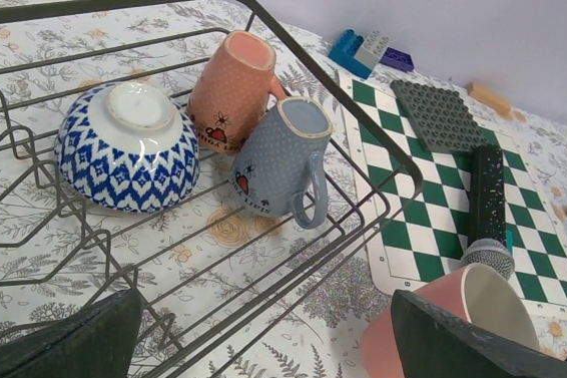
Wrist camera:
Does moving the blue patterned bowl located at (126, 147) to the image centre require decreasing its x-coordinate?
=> no
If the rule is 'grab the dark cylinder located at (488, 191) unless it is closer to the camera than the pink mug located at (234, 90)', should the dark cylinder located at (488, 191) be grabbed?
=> yes
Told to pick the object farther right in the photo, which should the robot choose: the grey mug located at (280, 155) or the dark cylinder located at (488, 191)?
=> the dark cylinder
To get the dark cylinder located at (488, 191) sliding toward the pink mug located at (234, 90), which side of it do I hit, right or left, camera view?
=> right
